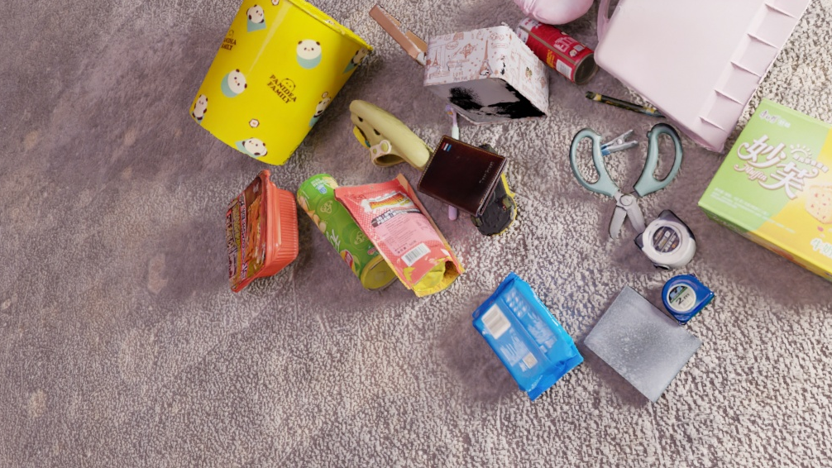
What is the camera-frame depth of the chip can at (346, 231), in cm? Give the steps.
Opposite edges: (308, 178), (377, 289)
Physical size across the view ≈ 20.6 cm
Size in pixels = √((377 - 308)² + (289 - 178)²) = 131 px
Focal length ≈ 760 px
Distance from the camera = focal length × physical size / size in pixels = 760 × 20.6 / 131 = 119.5 cm
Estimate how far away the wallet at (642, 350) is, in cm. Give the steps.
Opposite edges: (605, 311), (680, 371)
Physical size across the view ≈ 12.1 cm
Size in pixels = √((680 - 605)² + (371 - 311)²) = 96 px
Distance from the camera = focal length × physical size / size in pixels = 760 × 12.1 / 96 = 95.8 cm
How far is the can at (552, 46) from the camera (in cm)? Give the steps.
Opposite edges: (518, 24), (595, 72)
Physical size across the view ≈ 13.5 cm
Size in pixels = √((595 - 518)² + (72 - 24)²) = 91 px
Distance from the camera = focal length × physical size / size in pixels = 760 × 13.5 / 91 = 112.7 cm
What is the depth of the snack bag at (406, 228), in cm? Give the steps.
Opposite edges: (366, 184), (446, 287)
Physical size across the view ≈ 19.4 cm
Size in pixels = √((446 - 366)² + (287 - 184)²) = 130 px
Distance from the camera = focal length × physical size / size in pixels = 760 × 19.4 / 130 = 113.4 cm
